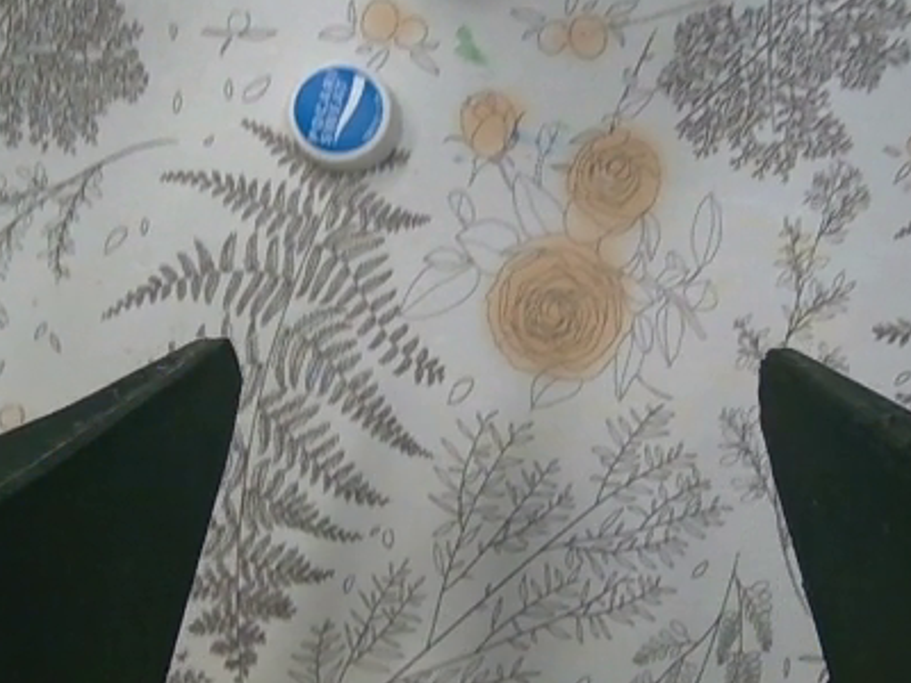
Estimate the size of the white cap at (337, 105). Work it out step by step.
Actual span: about 3.0 cm
Edges: (319, 69), (368, 167)
Span in the image = sqrt((368 - 319)^2 + (167 - 69)^2) = 110 px
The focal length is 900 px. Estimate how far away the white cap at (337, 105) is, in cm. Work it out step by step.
Depth = focal length * actual span / span in the image = 900 * 3.0 / 110 = 24.5 cm
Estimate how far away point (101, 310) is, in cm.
25.6
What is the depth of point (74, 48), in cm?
26.1
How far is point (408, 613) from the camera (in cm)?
25.0
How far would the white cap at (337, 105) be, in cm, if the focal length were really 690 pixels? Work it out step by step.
Depth = focal length * actual span / span in the image = 690 * 3.0 / 110 = 18.8 cm
